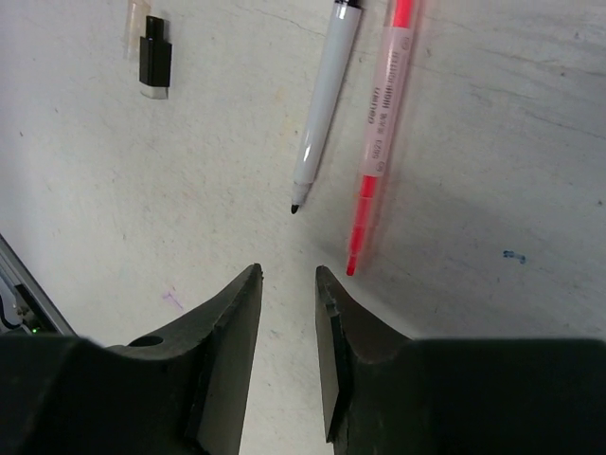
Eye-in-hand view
Which is the more distant of the pink pen located at (383, 123) and the black cap located at (154, 59)?
Answer:
black cap
Let me know whether the white pen located at (327, 104) is farther from the camera than 0.08 metres.
Answer:
Yes.
Tell me the distance between the camera and the point at (472, 229). Answer in m. Leave out the unit.
Answer:
0.13
Does the point at (58, 151) or the point at (333, 115) sit farther from the camera?
Answer:
point at (58, 151)
Distance of the point at (188, 136) from the lens? Answer in m. Leave out the unit.
Answer:
0.21
So how far away from us is the point at (436, 95) in this picture? Answer in m. Leave out the unit.
Answer:
0.12
